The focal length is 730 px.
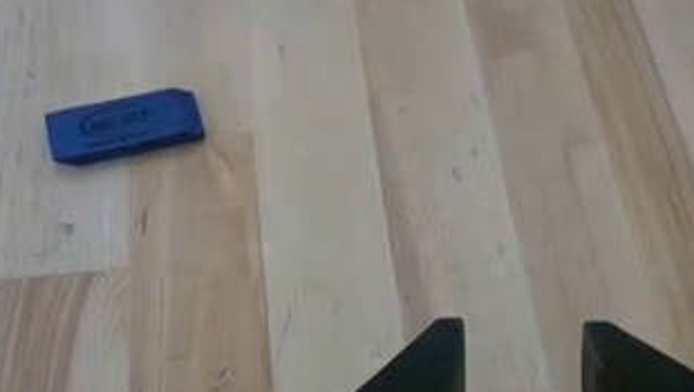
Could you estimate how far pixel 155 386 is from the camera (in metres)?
0.23

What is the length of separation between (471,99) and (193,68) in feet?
0.34

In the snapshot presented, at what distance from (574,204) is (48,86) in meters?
0.20

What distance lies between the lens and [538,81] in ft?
0.94

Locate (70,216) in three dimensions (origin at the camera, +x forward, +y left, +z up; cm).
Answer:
(25.5, 9.0, -0.7)

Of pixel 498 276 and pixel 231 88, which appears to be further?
pixel 231 88

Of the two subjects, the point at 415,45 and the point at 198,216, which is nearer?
the point at 198,216

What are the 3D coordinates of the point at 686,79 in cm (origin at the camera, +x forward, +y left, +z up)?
(28.9, -14.3, 4.9)

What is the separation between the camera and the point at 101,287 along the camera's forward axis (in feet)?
0.80

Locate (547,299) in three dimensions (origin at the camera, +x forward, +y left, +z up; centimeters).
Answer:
(24.5, -7.0, -3.6)

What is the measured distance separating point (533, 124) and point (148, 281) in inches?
5.92

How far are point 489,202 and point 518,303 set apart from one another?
0.04m

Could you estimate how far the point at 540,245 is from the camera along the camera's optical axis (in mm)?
254

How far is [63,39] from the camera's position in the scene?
0.943 feet

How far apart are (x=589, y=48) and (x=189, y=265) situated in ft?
0.59

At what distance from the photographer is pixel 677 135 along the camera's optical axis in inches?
10.87

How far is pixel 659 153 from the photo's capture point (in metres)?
0.27

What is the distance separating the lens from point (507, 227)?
257mm

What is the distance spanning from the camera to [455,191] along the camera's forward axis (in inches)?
10.36

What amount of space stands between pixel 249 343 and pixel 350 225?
0.05 meters
